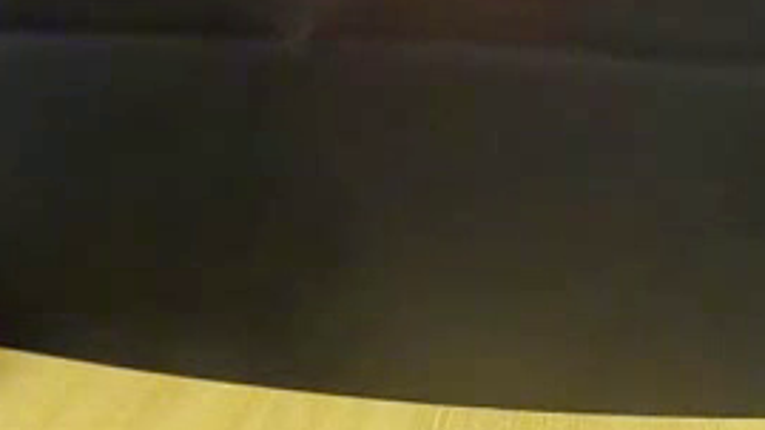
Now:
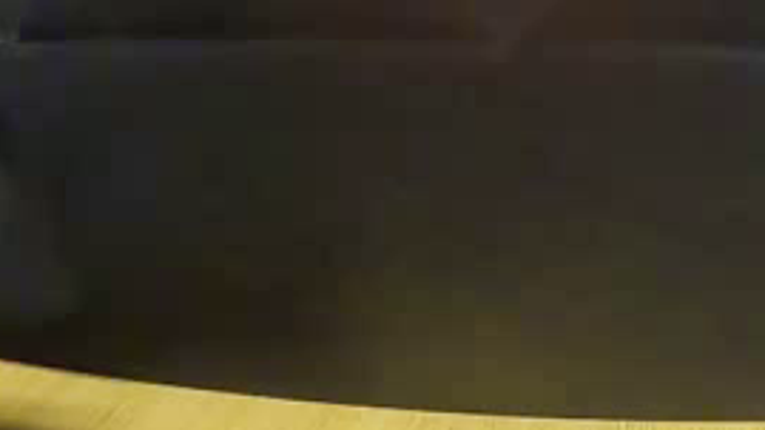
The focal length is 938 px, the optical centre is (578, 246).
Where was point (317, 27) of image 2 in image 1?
[131, 25]
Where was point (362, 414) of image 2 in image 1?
[186, 388]
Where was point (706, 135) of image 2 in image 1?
[488, 133]
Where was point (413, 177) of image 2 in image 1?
[219, 168]
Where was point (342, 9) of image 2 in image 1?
[157, 5]
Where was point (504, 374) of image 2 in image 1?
[312, 356]
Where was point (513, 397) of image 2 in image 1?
[322, 378]
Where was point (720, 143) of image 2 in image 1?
[502, 142]
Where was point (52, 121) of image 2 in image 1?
out of view
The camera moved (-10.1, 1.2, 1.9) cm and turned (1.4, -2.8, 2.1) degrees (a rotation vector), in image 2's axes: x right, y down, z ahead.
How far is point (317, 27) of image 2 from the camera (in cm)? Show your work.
In image 1: (131, 25)
Lens distortion: too large to triangulate
Depth by eye ~ 50.0 cm
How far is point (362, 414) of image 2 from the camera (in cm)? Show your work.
In image 1: (186, 388)
Lens distortion: too large to triangulate
Depth by eye ~ 62.8 cm
